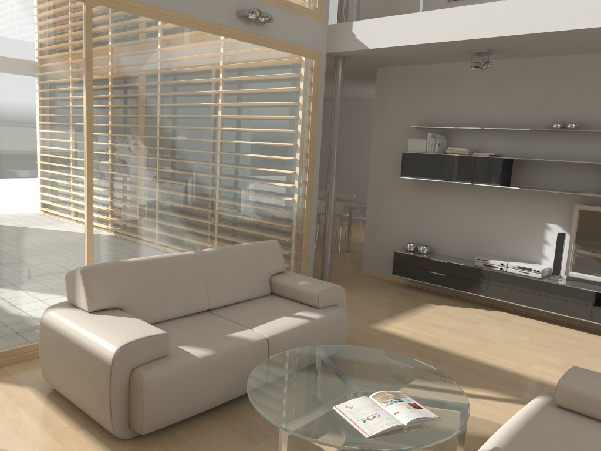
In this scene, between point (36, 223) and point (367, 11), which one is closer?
point (36, 223)

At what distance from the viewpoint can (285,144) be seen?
218 inches

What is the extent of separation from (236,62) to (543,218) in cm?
352

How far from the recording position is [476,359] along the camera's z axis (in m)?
4.30

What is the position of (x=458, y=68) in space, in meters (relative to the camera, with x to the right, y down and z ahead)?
(1.80, -1.80, 5.96)

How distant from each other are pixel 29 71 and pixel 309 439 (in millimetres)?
3031

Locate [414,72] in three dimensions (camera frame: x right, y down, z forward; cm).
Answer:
(138, -186, 633)

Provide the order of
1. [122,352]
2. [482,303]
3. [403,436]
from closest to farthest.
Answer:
[403,436] → [122,352] → [482,303]

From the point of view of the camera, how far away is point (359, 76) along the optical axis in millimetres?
7513

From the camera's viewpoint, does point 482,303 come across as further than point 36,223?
Yes

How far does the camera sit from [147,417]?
279 cm

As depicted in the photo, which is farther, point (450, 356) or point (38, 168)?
point (450, 356)

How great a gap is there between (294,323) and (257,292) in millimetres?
603

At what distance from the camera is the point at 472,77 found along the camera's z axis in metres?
5.86

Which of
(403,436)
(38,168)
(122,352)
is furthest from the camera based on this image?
(38,168)

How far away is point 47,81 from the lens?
367 centimetres

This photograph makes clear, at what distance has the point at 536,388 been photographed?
3.82 metres

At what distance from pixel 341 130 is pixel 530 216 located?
6.74 metres

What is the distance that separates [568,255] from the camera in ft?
17.2

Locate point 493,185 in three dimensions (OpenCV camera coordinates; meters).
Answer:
(2.04, -0.42, 5.50)

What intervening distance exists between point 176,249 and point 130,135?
108cm

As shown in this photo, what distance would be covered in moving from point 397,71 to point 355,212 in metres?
5.49

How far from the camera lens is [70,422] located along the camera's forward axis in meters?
3.03
